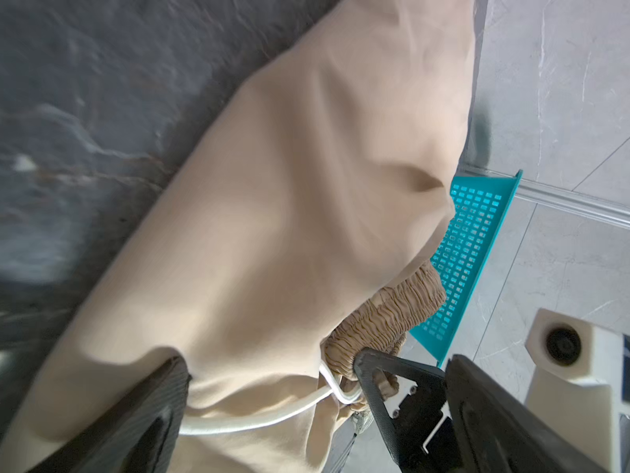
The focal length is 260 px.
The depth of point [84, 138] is 61 millimeters.
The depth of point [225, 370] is 97 millimeters.
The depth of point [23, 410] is 69 millimeters.
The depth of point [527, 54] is 354 millimeters.
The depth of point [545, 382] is 157 millimeters.
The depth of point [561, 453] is 55 millimeters.
